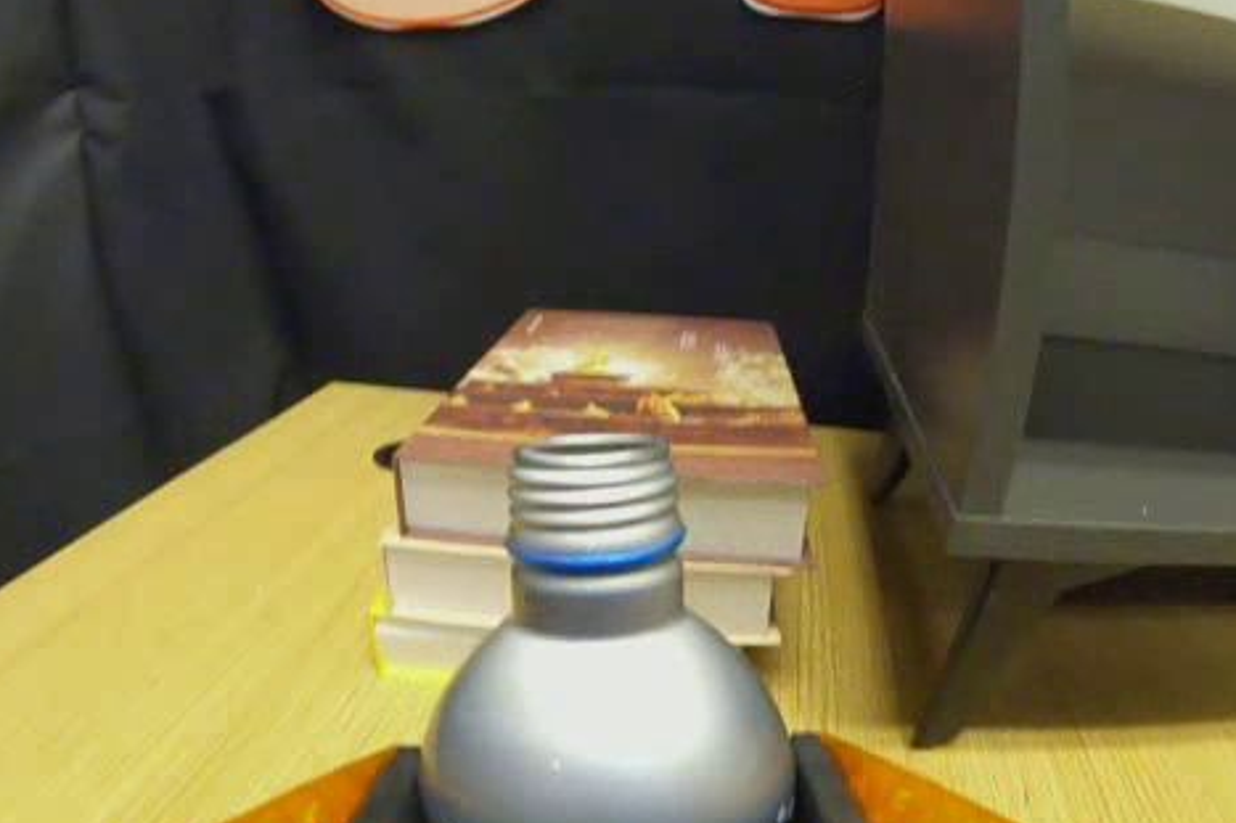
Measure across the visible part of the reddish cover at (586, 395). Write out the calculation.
True size ≈ 17.4 cm
Opposite edges: (454, 389), (800, 405)
Size in pixels = √((800 − 454)² + (405 − 389)²) = 346 px
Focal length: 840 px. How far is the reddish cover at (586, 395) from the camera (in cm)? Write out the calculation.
Distance = focal length × true size ÷ size in pixels = 840 × 17.4 ÷ 346 = 42.2 cm
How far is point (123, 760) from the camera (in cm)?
28.4
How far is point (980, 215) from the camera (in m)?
0.28
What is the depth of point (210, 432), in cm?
86.3
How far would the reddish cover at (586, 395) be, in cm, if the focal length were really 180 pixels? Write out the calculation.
Distance = focal length × true size ÷ size in pixels = 180 × 17.4 ÷ 346 = 9.1 cm
